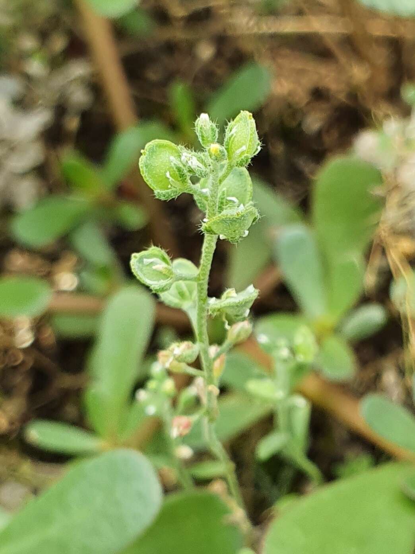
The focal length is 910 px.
1. Measure the width of the green plant located at 189,280 from the image. [centimetres] Leave out the unit.
0.8
2. Please determine how far apart the green stem located at 203,349 and the green plant located at 189,280 are. [centimetres] Leave out the unit.
0.7
3. distance from camera to the green seed pod located at 232,223? [centimetres] Leave out the unit.
5.9
